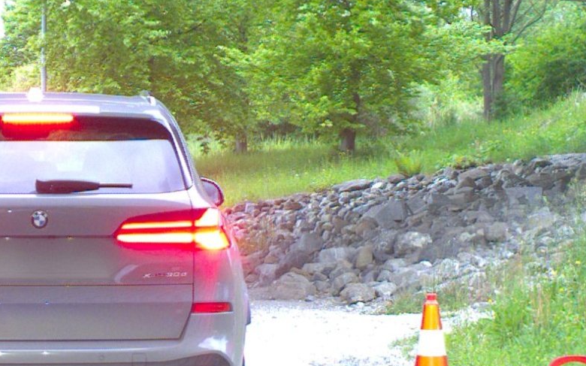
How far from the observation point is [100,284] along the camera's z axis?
11.2 metres

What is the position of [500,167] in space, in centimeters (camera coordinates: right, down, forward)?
(340, -26, 4238)

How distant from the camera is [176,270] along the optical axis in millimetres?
11314

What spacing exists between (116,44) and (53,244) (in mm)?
39987

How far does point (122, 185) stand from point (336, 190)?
31.5 m

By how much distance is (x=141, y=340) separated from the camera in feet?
37.0

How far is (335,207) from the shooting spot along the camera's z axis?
4012 centimetres

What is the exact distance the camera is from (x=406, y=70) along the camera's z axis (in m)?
49.4

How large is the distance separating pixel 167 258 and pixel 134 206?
0.28 m

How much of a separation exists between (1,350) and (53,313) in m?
0.28

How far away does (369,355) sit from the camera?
1992cm

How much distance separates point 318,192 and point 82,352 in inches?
1234

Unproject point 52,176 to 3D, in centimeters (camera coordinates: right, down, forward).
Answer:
(-108, -3, 1153)

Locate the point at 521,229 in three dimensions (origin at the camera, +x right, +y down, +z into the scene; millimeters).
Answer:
(2544, 512, 28836)

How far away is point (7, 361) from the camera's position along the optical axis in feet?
36.2

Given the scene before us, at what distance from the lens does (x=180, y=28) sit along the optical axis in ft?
172

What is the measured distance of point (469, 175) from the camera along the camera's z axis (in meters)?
43.1
